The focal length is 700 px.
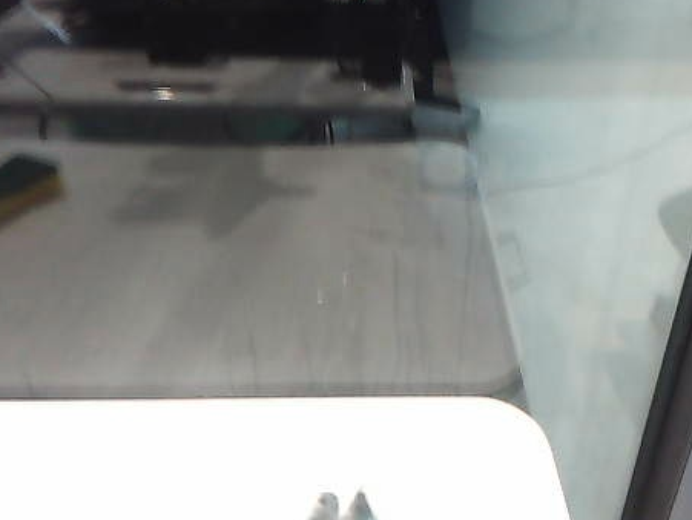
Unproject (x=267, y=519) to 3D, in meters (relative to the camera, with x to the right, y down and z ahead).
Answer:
(-0.049, 0.164, 0.460)

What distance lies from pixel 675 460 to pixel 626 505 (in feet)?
0.37

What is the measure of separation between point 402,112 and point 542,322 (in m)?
0.49

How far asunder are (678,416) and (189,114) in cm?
71.6

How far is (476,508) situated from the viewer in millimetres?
459

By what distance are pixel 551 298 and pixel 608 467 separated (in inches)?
7.52

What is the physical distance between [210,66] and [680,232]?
2.593 ft

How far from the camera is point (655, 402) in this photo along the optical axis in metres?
0.56

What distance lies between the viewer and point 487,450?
19.66 inches

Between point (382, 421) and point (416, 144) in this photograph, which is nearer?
point (382, 421)

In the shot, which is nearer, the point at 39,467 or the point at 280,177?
the point at 39,467

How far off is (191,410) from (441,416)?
186 mm

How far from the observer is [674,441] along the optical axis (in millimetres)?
543

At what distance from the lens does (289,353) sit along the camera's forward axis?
0.57m

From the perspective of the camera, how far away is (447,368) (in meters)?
0.55

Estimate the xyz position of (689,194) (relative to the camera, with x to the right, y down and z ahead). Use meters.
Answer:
(0.240, -0.046, 0.468)

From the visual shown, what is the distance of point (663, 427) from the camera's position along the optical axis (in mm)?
558

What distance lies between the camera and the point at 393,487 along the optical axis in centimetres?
47.5

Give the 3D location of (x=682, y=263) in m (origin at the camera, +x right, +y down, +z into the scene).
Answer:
(0.249, 0.003, 0.500)

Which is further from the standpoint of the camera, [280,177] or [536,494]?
[280,177]

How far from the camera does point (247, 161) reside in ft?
2.88
